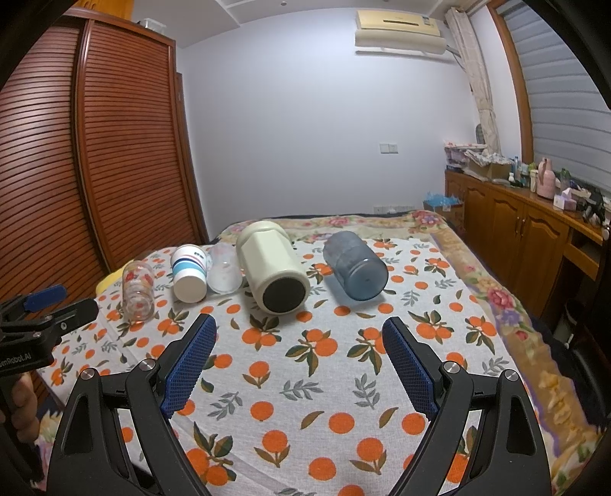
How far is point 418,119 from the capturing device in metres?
1.72

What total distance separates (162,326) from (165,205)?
3.365ft

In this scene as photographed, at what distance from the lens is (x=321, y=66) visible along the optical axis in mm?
1637

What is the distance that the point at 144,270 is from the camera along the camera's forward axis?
0.33 m

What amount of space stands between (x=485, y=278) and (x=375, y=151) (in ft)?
5.35

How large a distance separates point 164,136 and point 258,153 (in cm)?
114.4

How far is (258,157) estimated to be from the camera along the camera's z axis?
2.09m

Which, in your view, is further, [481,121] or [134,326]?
[481,121]

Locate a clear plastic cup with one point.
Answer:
(224, 273)

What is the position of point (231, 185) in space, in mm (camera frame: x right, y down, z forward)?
(-688, -684, 2236)

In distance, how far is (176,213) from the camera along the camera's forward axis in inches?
47.04

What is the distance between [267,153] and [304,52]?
3.582 ft

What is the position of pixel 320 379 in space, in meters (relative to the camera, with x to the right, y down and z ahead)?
(0.020, 0.118, 0.198)

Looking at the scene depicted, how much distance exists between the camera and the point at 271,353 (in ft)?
0.77

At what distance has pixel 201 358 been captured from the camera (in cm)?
9.0

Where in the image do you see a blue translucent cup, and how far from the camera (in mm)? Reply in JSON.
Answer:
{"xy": [355, 267], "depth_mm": 279}

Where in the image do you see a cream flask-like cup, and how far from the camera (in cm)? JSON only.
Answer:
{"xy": [273, 271], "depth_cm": 26.1}

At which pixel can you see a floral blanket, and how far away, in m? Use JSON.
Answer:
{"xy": [497, 290], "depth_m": 0.589}

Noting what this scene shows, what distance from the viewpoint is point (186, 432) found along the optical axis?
14.2 cm

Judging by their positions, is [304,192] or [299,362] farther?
[304,192]

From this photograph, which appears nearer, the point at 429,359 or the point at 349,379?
the point at 429,359
